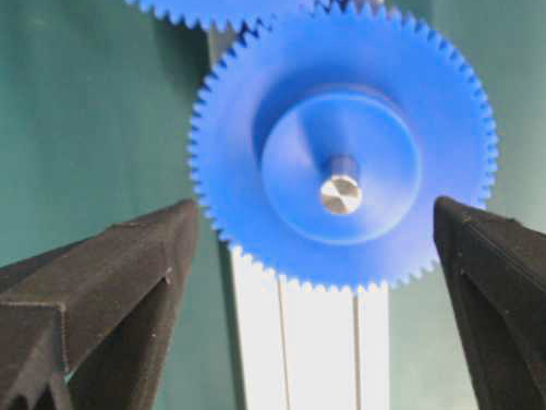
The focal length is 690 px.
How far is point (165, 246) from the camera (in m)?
0.144
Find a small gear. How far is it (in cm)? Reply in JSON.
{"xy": [344, 117], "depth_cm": 21.3}
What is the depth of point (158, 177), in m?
0.290
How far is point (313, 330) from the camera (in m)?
0.294
